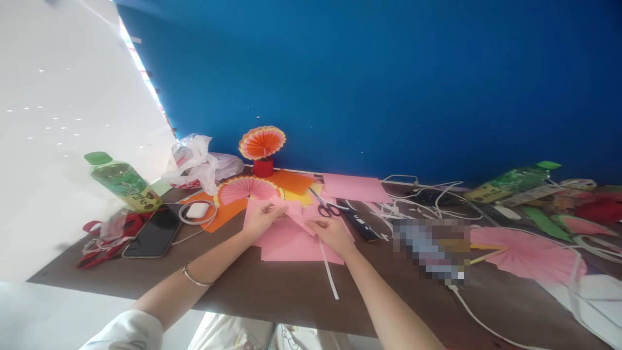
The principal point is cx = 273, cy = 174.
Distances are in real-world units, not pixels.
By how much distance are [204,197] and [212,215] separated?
3.32 inches

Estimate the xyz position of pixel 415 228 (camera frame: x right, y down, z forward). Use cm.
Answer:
(37.3, 18.9, 40.8)

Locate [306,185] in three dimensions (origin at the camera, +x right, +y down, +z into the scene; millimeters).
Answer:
(112, 47, 527)

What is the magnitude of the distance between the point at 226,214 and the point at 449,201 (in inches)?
28.15

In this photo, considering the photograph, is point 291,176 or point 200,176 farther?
point 291,176

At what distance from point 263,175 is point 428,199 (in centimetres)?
55.3

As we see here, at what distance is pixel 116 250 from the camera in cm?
30.9

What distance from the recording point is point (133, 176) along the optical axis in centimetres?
31.8

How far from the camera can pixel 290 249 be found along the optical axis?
0.34m

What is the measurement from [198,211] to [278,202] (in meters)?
0.21

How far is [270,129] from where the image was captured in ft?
1.32

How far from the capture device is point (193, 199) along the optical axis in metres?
0.44

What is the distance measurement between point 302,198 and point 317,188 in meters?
0.09

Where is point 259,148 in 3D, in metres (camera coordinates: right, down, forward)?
(-0.041, -0.096, 0.437)

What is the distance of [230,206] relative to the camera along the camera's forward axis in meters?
0.43

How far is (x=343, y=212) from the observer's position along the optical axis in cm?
44.1

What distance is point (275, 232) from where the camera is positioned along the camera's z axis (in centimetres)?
36.9

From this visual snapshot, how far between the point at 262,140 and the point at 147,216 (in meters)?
0.38

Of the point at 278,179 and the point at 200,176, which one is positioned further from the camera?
the point at 278,179

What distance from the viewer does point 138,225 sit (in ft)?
1.19
